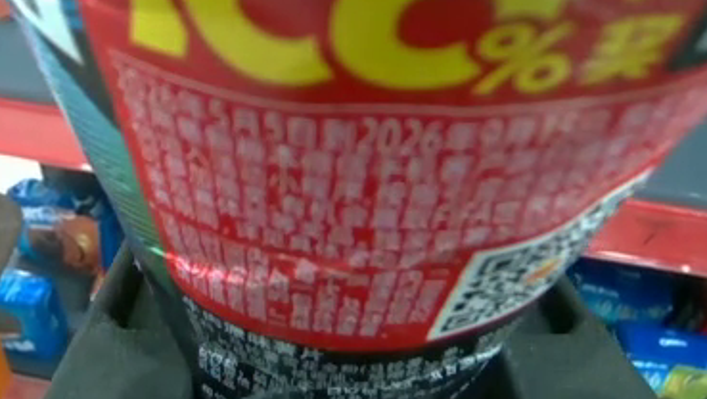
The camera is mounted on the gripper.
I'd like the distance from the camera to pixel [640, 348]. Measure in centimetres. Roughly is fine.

69

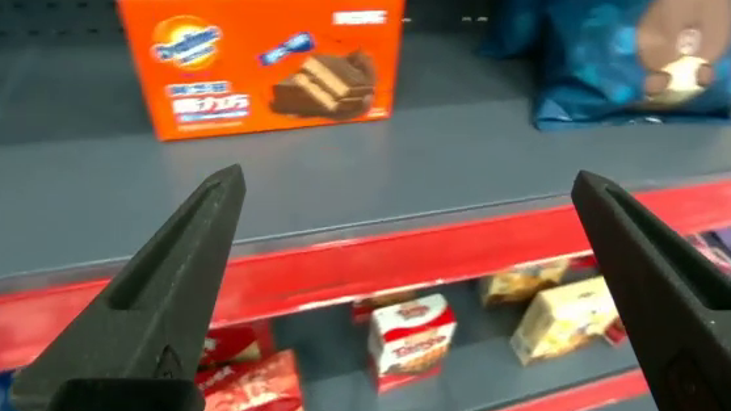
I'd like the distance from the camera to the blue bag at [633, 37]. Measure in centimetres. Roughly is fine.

34

